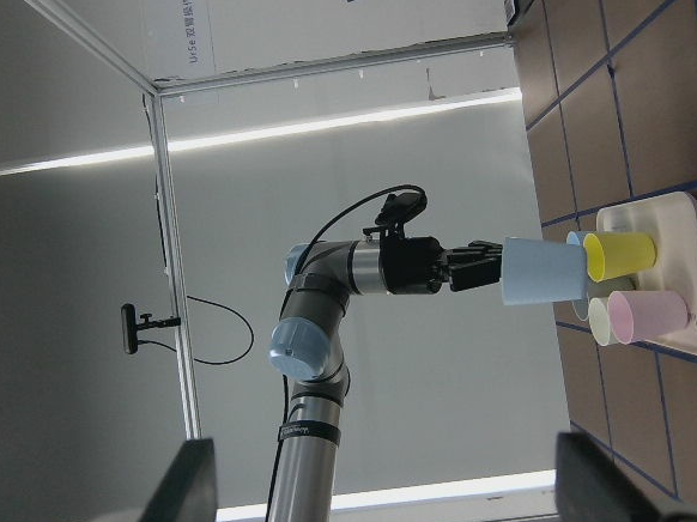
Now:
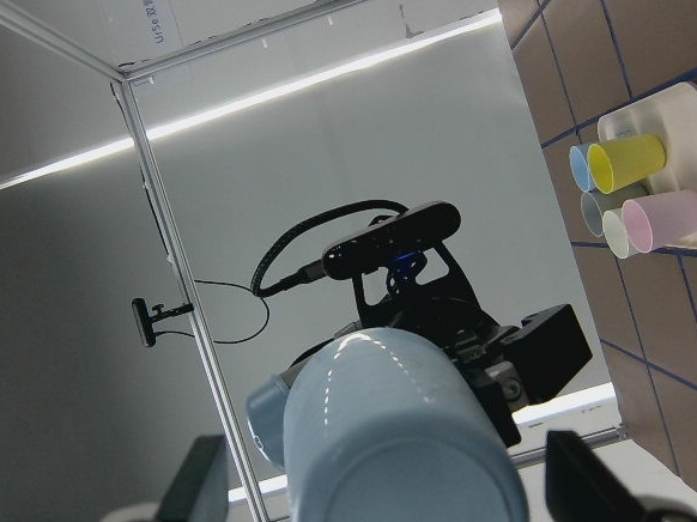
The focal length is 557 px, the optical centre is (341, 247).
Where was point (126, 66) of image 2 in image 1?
[161, 82]
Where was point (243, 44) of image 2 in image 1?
[276, 81]
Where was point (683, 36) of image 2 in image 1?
[685, 150]
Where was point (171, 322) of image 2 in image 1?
[156, 333]
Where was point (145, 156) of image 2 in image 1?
[162, 168]
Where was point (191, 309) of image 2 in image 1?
[178, 323]
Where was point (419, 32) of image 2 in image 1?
[441, 97]
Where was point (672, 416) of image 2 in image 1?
hidden
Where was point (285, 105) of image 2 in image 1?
[302, 143]
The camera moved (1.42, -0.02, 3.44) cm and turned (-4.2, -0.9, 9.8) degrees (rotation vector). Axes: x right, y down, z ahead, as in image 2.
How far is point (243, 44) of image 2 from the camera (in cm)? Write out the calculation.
Same point in image 1: (276, 81)
Lens distortion: small
Without the rotation = (276, 81) rotated by (4.2, 0.9, -9.8) degrees = (252, 49)
Parallax in x = 252 - 243 = 9 px, too small to triangulate
Depth ≈ 139.7 cm
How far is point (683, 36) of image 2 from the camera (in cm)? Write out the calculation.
Same point in image 1: (685, 150)
Lens distortion: small
Without the rotation = (685, 150) rotated by (4.2, 0.9, -9.8) degrees = (678, 46)
Parallax in y = 46 - 36 = 10 px
Pixels from centre = 46 - 247 = -201 px
Depth = (focal length × move down - pixels from centre × move ahead) / parallax = (557 × (-0.02) - (-201) × 3.44) / 10 = (-11.14 - (-691.44)) / 10 = 680.3 / 10 = 68.0 cm
